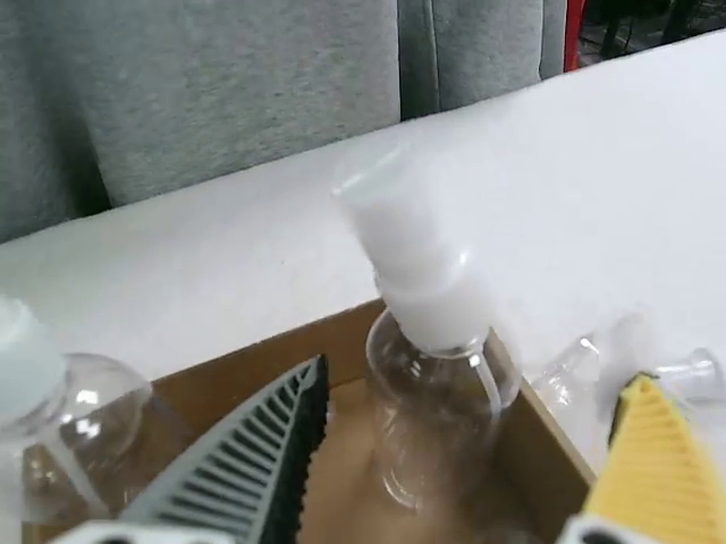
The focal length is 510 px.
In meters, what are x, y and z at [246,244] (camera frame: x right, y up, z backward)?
(-0.075, 0.019, -0.328)

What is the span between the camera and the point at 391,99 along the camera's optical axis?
0.406 meters

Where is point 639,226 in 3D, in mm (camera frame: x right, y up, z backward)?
(166, 29, -310)

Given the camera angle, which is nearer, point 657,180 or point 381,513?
point 381,513

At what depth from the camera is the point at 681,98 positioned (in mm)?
396

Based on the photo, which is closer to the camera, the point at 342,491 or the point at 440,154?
the point at 342,491

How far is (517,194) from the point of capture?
0.336 meters

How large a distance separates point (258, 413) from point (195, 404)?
13.2 centimetres

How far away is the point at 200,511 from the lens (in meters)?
0.083

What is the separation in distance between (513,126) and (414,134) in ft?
0.245

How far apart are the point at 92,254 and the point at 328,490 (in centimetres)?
22.2

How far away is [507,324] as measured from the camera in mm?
264

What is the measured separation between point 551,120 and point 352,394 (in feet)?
0.883

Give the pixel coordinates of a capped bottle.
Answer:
[437,340]

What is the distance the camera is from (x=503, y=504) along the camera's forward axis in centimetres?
21.0

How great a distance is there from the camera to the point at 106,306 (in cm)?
30.2

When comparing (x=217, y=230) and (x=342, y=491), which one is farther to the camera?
(x=217, y=230)

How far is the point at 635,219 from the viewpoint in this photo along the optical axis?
0.314 meters
